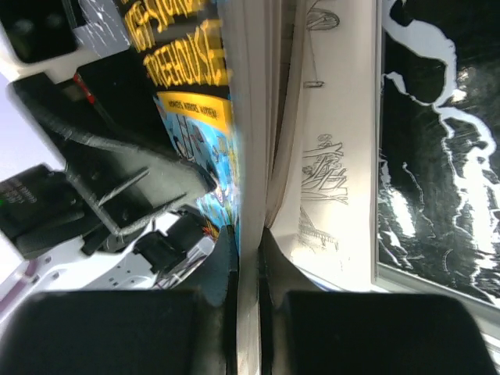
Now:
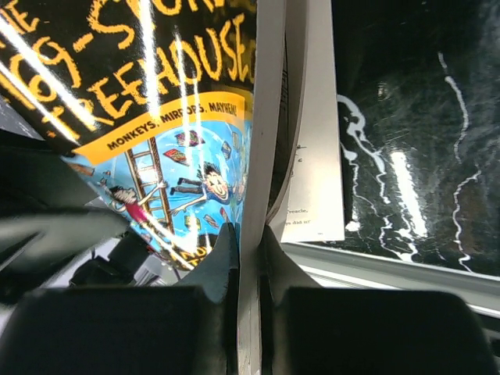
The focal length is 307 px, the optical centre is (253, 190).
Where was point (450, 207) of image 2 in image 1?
out of view
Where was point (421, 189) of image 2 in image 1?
out of view
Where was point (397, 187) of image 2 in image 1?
out of view
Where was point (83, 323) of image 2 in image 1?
on the gripper
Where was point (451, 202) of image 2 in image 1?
out of view
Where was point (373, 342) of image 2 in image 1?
on the gripper
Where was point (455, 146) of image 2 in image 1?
out of view
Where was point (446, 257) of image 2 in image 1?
out of view
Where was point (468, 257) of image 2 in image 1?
out of view
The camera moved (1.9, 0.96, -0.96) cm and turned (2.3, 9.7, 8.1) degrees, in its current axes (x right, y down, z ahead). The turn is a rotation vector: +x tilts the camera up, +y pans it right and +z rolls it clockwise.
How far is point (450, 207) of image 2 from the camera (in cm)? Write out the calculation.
In image 1: out of view, so can't triangulate
Depth by eye ~ 16.1 cm
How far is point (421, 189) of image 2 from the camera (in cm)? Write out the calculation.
In image 1: out of view, so can't triangulate
Depth by eye ~ 16.2 cm
